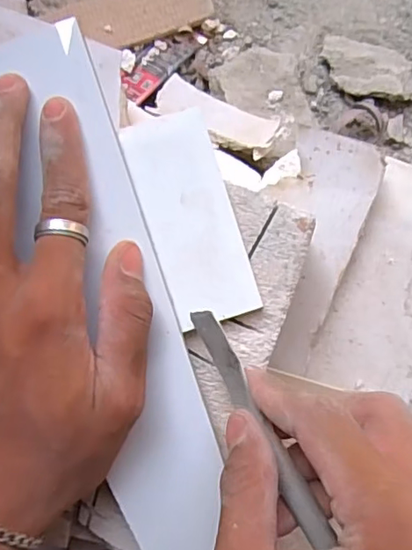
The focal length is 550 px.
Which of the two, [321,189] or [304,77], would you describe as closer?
[321,189]

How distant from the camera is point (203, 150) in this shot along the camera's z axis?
0.833ft

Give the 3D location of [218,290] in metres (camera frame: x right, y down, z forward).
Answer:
(0.006, 0.007, 0.256)

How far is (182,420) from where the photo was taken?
25.0cm

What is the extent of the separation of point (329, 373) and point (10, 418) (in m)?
0.20

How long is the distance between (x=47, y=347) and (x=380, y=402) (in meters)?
0.13

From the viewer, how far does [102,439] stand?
0.22 meters

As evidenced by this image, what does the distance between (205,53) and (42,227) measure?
28.8 centimetres

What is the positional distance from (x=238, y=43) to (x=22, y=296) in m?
0.33

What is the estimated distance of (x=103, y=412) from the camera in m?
0.21

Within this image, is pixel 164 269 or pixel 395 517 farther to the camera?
pixel 164 269

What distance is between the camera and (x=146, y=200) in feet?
0.83

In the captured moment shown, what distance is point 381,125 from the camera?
44.6cm

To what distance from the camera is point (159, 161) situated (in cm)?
25.4

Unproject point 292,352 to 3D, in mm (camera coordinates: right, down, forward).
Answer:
(52, 47, 335)

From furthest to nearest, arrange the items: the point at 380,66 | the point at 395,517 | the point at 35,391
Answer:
the point at 380,66 → the point at 35,391 → the point at 395,517

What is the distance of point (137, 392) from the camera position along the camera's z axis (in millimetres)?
220

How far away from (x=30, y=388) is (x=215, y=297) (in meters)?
0.09

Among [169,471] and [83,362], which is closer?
[83,362]

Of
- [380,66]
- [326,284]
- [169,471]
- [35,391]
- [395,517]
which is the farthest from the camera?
[380,66]

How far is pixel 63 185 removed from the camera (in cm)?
23.0

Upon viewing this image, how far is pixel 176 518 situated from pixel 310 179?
20.2 cm

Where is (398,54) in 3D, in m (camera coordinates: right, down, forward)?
(0.157, -0.181, 0.450)
